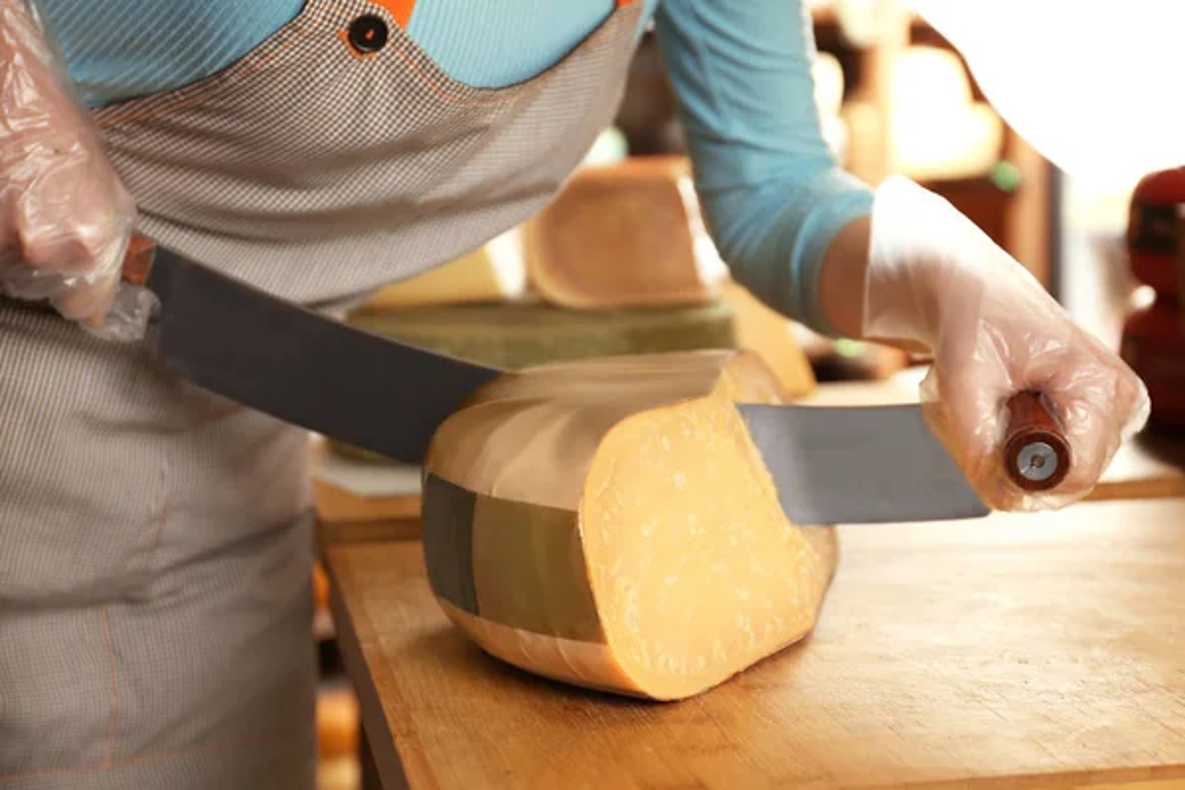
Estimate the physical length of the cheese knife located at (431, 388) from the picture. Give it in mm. 484 millimeters.
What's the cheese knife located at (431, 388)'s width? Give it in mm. 65 millimeters.
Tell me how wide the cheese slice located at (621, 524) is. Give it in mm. 202 millimeters.
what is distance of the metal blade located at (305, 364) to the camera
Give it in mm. 1208 millimeters.
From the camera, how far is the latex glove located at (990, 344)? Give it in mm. 1075 millimeters.
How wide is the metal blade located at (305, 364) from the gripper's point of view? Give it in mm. 59 millimeters.
